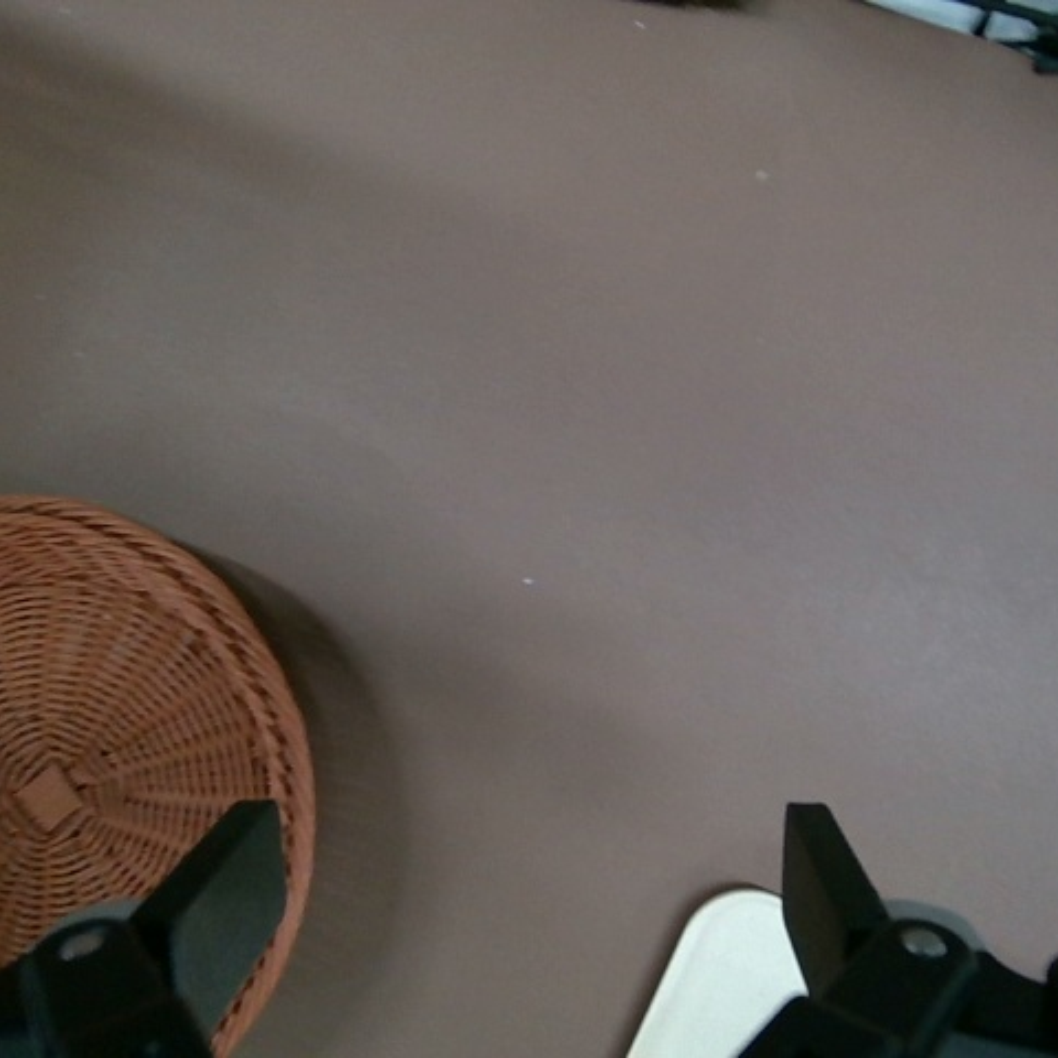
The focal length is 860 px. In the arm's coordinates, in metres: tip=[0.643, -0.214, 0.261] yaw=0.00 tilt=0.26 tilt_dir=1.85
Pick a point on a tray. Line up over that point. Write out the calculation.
Tray: at (741, 990)
Where the gripper would land: (614, 690)
Offset right in the image ≈ 0.059 m
Offset up in the image ≈ -0.142 m
Image right, in the arm's axes = (cos(yaw), sin(yaw)) = (cos(0.00), sin(0.00)) = (1.000, 0.000)
Image up, in the arm's axes = (-sin(yaw), cos(yaw)) = (0.000, 1.000)
Move = offset right × image right + offset up × image up = 0.059 × (1.000, 0.000) + (-0.142) × (0.000, 1.000) = (0.059, -0.142) m
New position = tip + move = (0.643, -0.214) + (0.059, -0.142) = (0.702, -0.356) m
Distance to move = √(0.059² + (-0.142)²) = 0.154 m
Already lined up (within 0.02 m)? 0.154 ≥ 0.02, so no
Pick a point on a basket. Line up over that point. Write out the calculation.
Basket: at (47, 752)
Where the gripper would land: (614, 690)
Offset right in the image ≈ -0.282 m
Offset up in the image ≈ -0.029 m
Image right, in the arm's axes = (cos(yaw), sin(yaw)) = (cos(0.00), sin(0.00)) = (1.000, 0.000)
Image up, in the arm's axes = (-sin(yaw), cos(yaw)) = (0.000, 1.000)
Move = offset right × image right + offset up × image up = -0.282 × (1.000, 0.000) + (-0.029) × (0.000, 1.000) = (-0.282, -0.029) m
New position = tip + move = (0.643, -0.214) + (-0.282, -0.029) = (0.361, -0.243) m
Distance to move = √((-0.282)² + (-0.029)²) = 0.283 m
Already lined up (within 0.02 m)? 0.283 ≥ 0.02, so no
